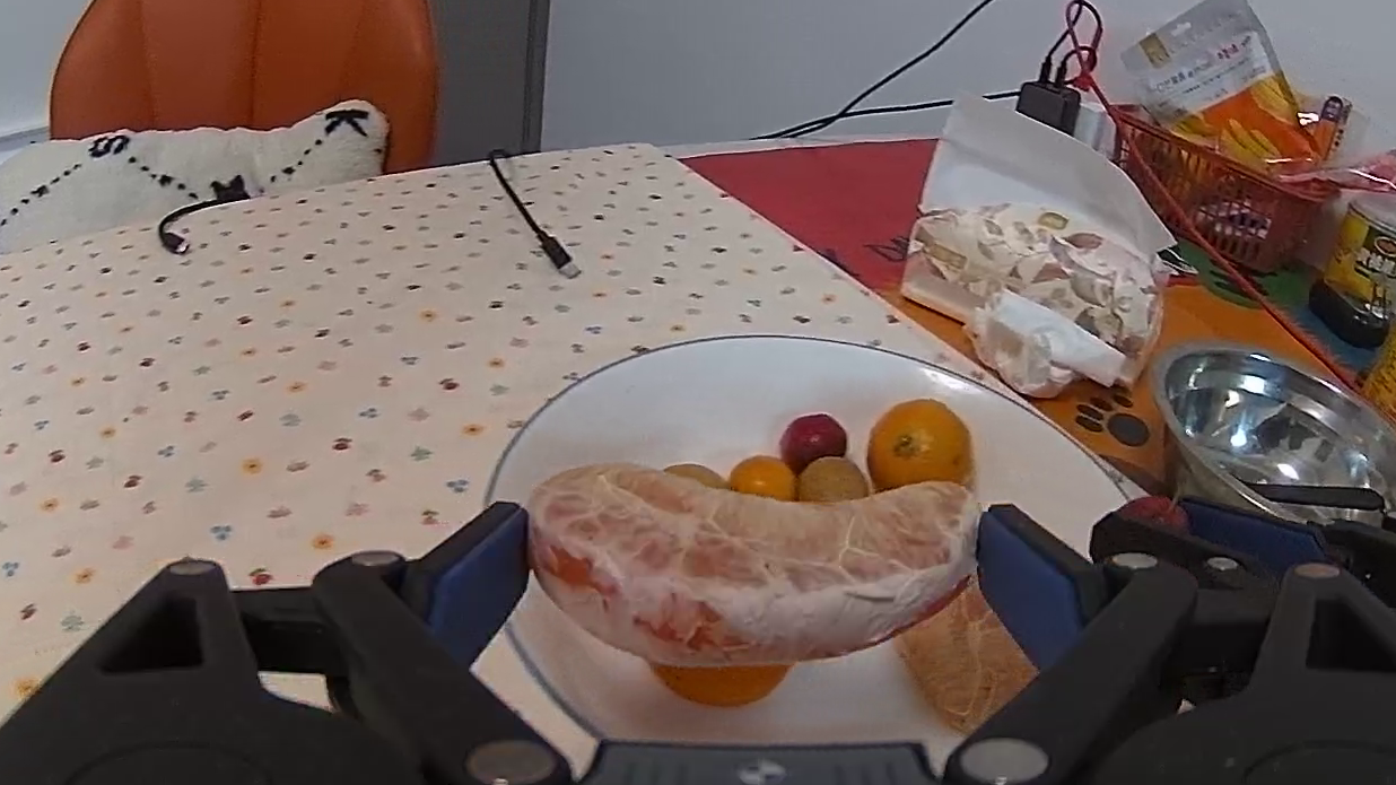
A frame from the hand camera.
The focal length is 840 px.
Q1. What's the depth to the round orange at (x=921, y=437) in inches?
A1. 11.2in

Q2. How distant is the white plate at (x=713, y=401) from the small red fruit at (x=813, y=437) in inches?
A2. 1.6in

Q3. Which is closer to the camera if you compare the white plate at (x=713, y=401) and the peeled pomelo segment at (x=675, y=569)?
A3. the peeled pomelo segment

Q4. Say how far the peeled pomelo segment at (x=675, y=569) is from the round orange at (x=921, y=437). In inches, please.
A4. 6.8in

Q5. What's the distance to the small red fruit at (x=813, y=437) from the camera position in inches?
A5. 11.7in

